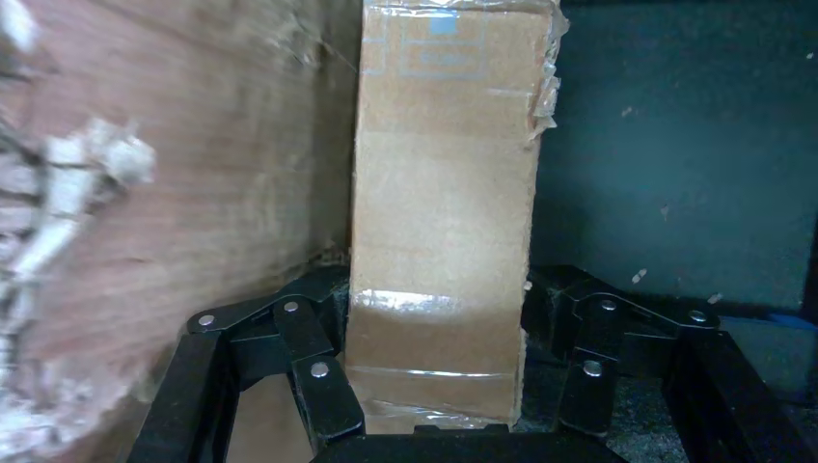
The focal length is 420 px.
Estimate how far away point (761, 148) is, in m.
0.222
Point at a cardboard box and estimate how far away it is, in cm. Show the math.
Pixel: (458, 82)
Edges: (354, 210), (530, 220)
Span in the image = sqrt((530 - 354)**2 + (220 - 210)**2) = 176 px
Actual span ~ 5.4 cm
Depth = focal length * actual span / span in the image = 420 * 5.4 / 176 = 12.9 cm
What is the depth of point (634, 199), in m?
0.242
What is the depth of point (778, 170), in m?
0.222
